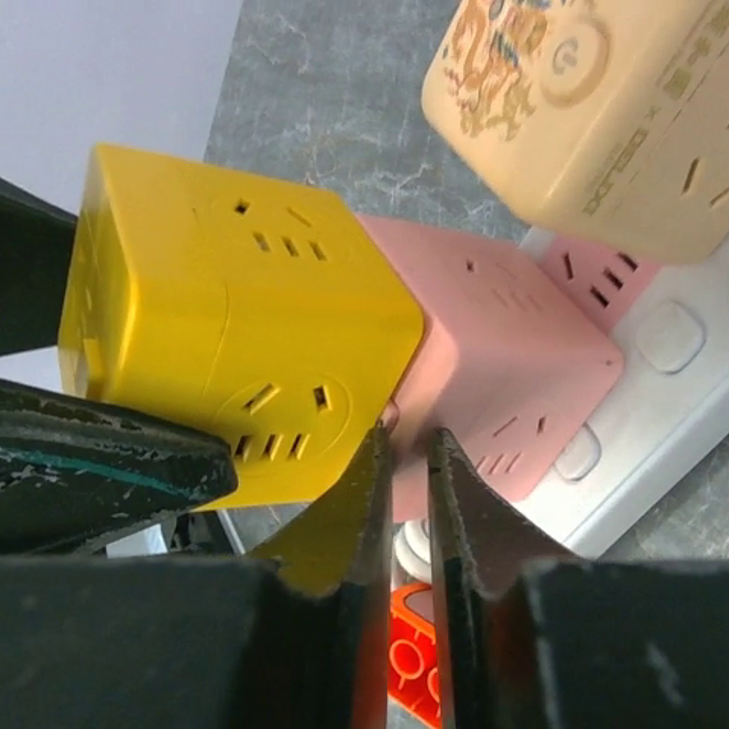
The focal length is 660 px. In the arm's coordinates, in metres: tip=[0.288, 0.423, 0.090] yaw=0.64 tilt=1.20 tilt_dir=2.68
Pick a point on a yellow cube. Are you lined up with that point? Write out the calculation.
Yellow cube: pixel (242, 318)
Going straight down, the gripper lands at: (413, 440)
Offset right in the image ≈ 0.009 m (measured parallel to the ground, though from here the point appears left of the landing spot)
Offset up in the image ≈ 0.022 m
Image right, in the arm's axes = (cos(yaw), sin(yaw)) = (cos(0.64), sin(0.64)) = (0.802, 0.597)
Image up, in the arm's axes = (-sin(yaw), cos(yaw)) = (-0.597, 0.802)
Move = offset right * image right + offset up * image up = 0.009 * (0.802, 0.597) + 0.022 * (-0.597, 0.802) = (-0.006, 0.023) m
Goal = tip + move = (0.288, 0.423) + (-0.006, 0.023) = (0.282, 0.446) m
Distance to move = sqrt((-0.006)^2 + 0.023^2) = 0.024 m
Lined up (within 0.02 m)? 0.024 >= 0.02, so no
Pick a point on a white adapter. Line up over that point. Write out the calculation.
White adapter: pixel (626, 113)
Going straight down, the gripper lands at: (413, 440)
Offset right in the image ≈ 0.058 m
Offset up in the image ≈ 0.055 m
Image right, in the arm's axes = (cos(yaw), sin(yaw)) = (cos(0.64), sin(0.64)) = (0.802, 0.597)
Image up, in the arm's axes = (-sin(yaw), cos(yaw)) = (-0.597, 0.802)
Move = offset right * image right + offset up * image up = 0.058 * (0.802, 0.597) + 0.055 * (-0.597, 0.802) = (0.014, 0.079) m
Goal = tip + move = (0.288, 0.423) + (0.014, 0.079) = (0.302, 0.502) m
Distance to move = sqrt(0.014^2 + 0.079^2) = 0.080 m
Lined up to begin with (within 0.02 m)? 0.080 >= 0.02, so no
